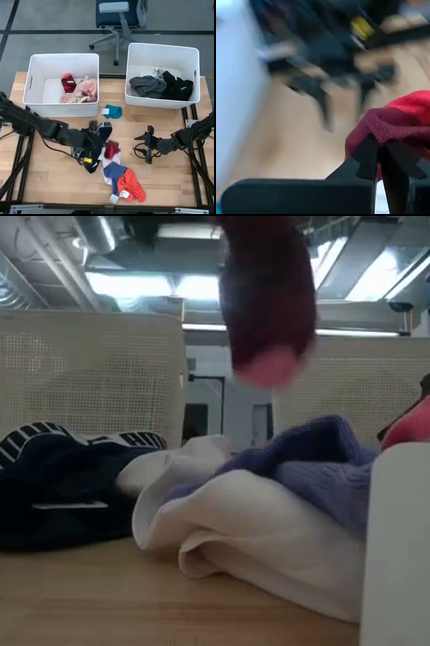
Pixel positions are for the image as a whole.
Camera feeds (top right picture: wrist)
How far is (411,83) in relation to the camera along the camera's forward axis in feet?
1.33

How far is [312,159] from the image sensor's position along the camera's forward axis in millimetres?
348

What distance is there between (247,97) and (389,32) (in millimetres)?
430

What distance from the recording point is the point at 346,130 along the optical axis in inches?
14.45

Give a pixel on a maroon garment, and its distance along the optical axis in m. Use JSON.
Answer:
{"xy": [424, 134], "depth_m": 0.094}

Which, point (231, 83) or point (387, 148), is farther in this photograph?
point (231, 83)

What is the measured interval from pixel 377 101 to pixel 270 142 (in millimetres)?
235

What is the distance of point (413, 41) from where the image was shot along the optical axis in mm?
513

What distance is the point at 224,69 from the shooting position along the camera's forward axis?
0.38 meters

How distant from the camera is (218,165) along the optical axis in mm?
375

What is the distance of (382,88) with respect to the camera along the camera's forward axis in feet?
1.39

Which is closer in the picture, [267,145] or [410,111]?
[410,111]

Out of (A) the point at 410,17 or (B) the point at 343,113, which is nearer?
(B) the point at 343,113

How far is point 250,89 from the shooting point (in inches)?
19.18

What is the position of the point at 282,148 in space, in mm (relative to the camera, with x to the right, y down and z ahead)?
(-76, 81, 388)

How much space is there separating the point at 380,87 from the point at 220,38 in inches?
12.68

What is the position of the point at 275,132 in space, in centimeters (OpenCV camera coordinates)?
(-9.6, 5.4, 42.4)

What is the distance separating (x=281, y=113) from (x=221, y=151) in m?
0.14
